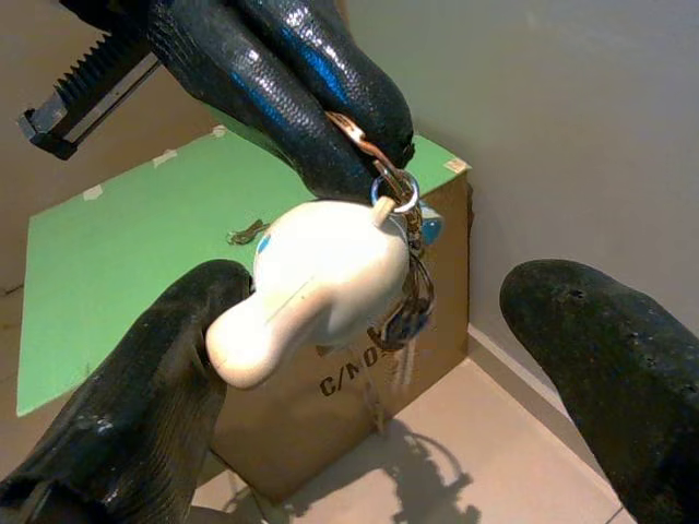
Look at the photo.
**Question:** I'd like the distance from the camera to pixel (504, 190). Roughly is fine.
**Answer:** 57 cm

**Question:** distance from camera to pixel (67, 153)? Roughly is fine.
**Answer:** 12 cm

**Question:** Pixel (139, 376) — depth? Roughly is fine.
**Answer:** 6 cm

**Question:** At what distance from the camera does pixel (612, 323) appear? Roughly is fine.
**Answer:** 7 cm

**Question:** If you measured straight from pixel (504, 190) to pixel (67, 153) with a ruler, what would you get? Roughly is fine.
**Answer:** 54 cm

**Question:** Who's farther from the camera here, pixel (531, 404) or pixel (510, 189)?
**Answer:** pixel (531, 404)

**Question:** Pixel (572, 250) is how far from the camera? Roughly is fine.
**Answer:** 53 cm

